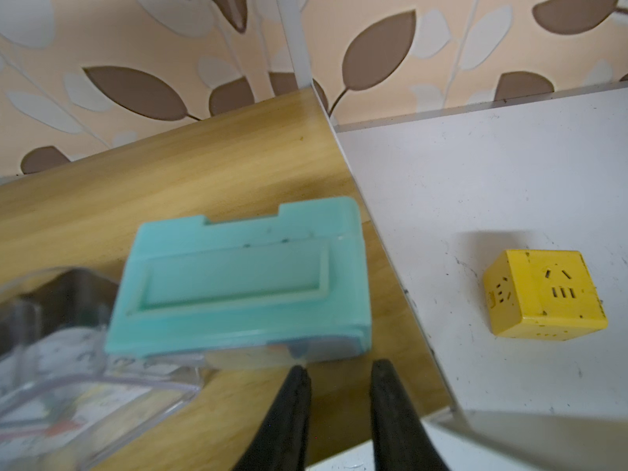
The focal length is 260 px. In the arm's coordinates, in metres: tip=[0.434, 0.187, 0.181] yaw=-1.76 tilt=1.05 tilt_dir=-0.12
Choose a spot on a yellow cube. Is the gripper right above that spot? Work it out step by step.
Yellow cube: at (543, 301)
Spot straight below the gripper: (360, 402)
Error right in the picture ≈ 0.146 m
Error up in the picture ≈ 0.061 m
Picture right, in the arm's axes = (cos(yaw), sin(yaw)) = (cos(-1.76), sin(-1.76)) = (-0.188, -0.982)
Picture up, in the arm's axes = (-sin(yaw), cos(yaw)) = (0.982, -0.188)
Move = error right × picture right + error up × picture up = 0.146 × (-0.188, -0.982) + 0.061 × (0.982, -0.188) = (0.032, -0.155) m
New position = tip + move = (0.434, 0.187) + (0.032, -0.155) = (0.466, 0.032) m
Length of the move = √(0.032² + (-0.155)²) = 0.158 m
Lined up (within 0.02 m)? 0.158 ≥ 0.02, so no
